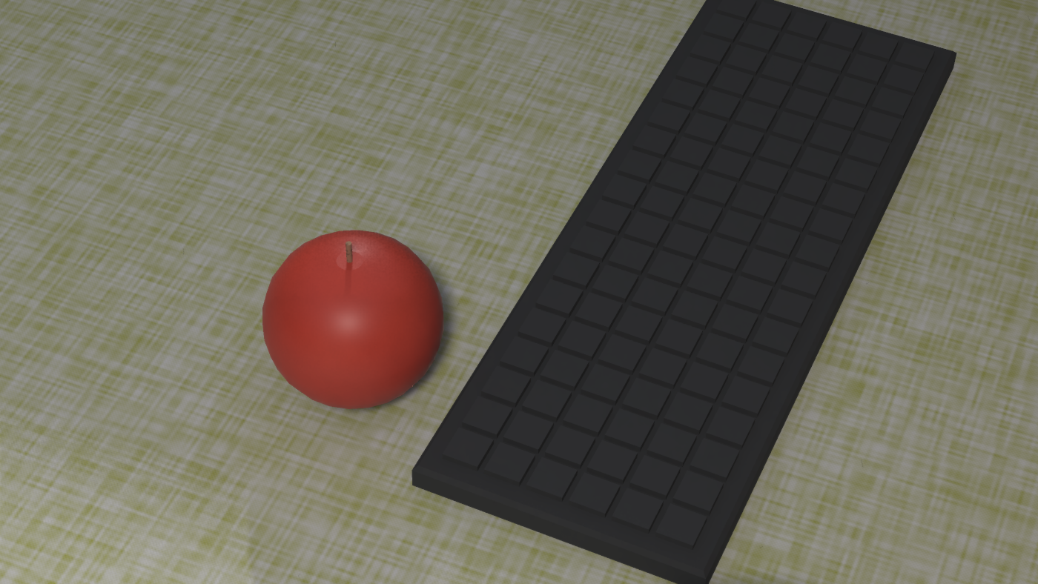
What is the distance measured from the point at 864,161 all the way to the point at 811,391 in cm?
13.7

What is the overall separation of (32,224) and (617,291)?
0.277 meters

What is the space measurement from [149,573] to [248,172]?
0.237 metres

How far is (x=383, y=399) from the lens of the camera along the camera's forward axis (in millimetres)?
868

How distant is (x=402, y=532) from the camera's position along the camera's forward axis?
0.846 m

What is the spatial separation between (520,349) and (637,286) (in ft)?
0.220

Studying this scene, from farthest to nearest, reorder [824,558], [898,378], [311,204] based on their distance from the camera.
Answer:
1. [311,204]
2. [898,378]
3. [824,558]

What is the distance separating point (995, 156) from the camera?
1009 millimetres

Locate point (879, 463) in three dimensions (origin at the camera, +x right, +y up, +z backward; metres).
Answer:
(0.153, -0.073, -0.875)

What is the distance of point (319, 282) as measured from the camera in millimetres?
848

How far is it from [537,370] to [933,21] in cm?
33.4

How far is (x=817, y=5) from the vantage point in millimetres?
1088

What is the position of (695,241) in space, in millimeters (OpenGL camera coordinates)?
(80, 23, -941)

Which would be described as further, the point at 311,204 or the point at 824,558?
the point at 311,204

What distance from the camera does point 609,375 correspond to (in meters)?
0.884

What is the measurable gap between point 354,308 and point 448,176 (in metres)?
0.167

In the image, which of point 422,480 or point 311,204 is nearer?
point 422,480

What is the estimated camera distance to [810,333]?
90.7 cm

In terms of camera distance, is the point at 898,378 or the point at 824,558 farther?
the point at 898,378

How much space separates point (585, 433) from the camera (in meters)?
0.862

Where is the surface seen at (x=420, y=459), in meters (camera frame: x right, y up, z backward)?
(-0.041, -0.070, -0.856)

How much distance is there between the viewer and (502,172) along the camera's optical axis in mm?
996

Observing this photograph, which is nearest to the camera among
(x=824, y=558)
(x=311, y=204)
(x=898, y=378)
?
(x=824, y=558)
